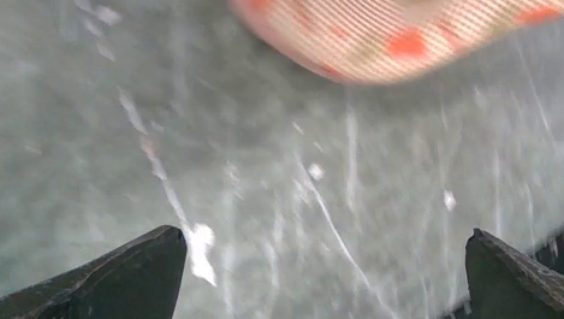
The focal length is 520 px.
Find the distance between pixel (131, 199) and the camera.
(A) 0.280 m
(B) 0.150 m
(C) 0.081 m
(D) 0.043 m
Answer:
(A)
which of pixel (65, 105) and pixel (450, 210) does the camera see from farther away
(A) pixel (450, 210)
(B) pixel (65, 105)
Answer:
(A)
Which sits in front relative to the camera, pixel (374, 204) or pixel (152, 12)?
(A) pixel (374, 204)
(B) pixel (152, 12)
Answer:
(B)
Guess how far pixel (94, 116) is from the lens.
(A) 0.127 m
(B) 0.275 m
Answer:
(B)
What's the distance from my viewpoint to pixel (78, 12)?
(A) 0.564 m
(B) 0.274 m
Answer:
(B)
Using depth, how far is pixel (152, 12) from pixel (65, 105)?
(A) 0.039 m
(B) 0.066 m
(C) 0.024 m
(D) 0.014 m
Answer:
(B)
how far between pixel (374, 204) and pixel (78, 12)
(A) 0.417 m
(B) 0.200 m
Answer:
(B)
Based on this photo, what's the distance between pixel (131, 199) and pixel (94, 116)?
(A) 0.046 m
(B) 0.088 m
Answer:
(A)
